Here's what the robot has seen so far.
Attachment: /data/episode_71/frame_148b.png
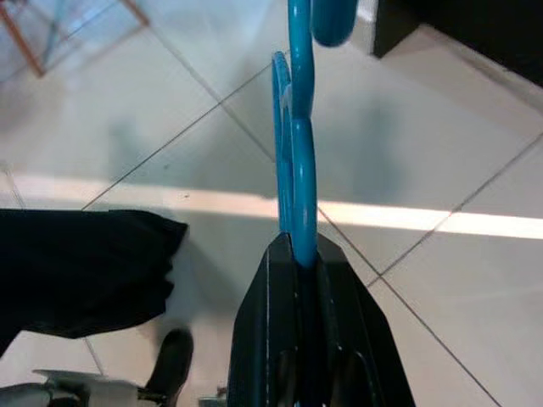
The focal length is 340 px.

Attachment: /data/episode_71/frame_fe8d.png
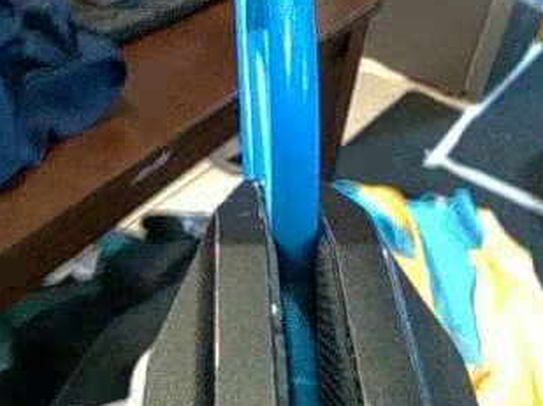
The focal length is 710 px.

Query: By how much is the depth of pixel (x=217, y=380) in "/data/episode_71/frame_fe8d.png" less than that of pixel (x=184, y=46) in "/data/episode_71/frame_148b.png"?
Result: 0.953 m.
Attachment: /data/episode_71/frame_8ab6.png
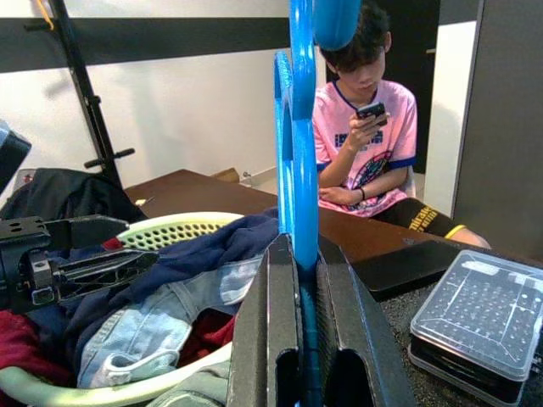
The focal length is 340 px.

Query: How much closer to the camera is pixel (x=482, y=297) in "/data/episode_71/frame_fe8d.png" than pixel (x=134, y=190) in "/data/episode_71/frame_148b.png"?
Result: 0.441 m.
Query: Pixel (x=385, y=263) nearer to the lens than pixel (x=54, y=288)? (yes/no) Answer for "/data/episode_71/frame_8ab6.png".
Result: No.
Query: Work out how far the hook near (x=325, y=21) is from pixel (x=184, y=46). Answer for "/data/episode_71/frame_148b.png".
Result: Approx. 1.086 m.
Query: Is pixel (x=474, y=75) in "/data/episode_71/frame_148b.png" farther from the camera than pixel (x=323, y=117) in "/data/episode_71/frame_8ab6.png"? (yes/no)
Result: No.
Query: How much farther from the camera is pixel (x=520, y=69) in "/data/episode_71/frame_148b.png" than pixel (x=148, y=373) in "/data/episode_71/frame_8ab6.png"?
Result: 0.565 m.
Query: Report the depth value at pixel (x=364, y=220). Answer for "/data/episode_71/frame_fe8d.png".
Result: Approx. 0.093 m.
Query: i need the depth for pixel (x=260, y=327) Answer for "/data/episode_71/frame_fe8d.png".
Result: Approx. 0.077 m.
